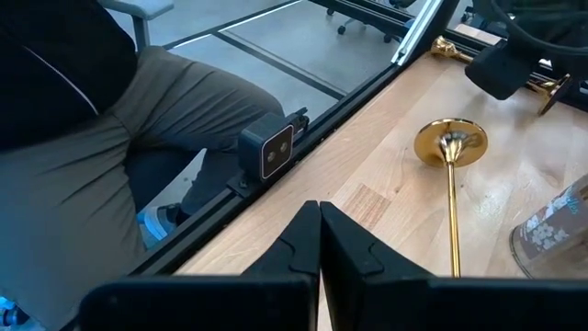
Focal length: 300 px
**Say which is nearer to the lens: the spot at <300, 44> or the spot at <140, 99>.**
The spot at <140, 99>.

**Less than 50 centimeters between the lens and the person at pixel <83, 157>?**
Yes.

**From where the camera sits, does the spot at <232, 136> lie nearer than the spot at <243, 16>?**
Yes.

**Give me the depth of the spot at <155, 273>.**
About 22 centimeters.

